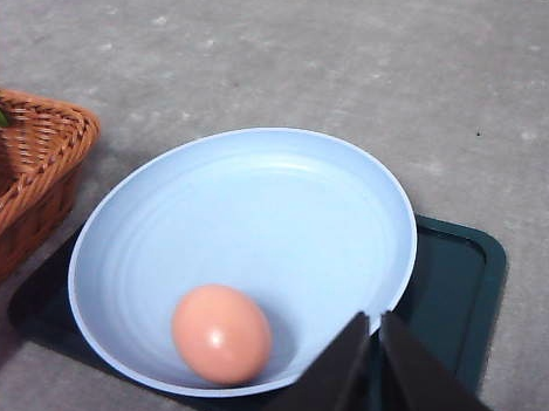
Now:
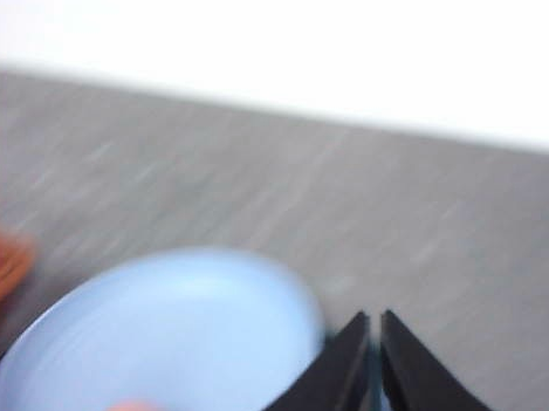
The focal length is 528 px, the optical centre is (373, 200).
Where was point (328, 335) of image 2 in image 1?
[418, 223]
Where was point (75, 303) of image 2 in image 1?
[144, 183]
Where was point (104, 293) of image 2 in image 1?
[174, 172]
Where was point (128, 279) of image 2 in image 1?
[198, 157]
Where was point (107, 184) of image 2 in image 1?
[170, 55]
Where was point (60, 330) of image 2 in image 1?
[130, 211]
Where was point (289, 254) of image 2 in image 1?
[372, 134]
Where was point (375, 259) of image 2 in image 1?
[472, 140]
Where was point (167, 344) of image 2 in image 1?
[245, 230]
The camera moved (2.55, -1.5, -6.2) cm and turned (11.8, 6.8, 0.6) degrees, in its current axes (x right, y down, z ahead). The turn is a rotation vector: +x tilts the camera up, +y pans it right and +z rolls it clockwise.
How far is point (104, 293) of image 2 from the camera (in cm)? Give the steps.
Match in image 1: (174, 172)
Lens distortion: small
Corrected for the turn = (174, 172) rotated by (-11.8, -6.8, -0.6) degrees = (96, 286)
Disparity in x = 96 − 104 = -8 px, too small to triangulate
Depth by eye ≈ 39.2 cm
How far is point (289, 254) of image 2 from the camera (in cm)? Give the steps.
Match in image 1: (372, 134)
Lens distortion: small
Corrected for the turn = (372, 134) rotated by (-11.8, -6.8, -0.6) degrees = (309, 244)
Disparity in x = 309 − 289 = 20 px
Pixels from centre = 309 − 373 = -64 px
Depth = (focal length × move right − pixels from centre × move ahead) ÷ disparity = (528 × 2.55 − (-64) × (-6.2)) ÷ 20 = (1346.4 − 396.8) ÷ 20 = 949.6 ÷ 20 = 47.5 cm
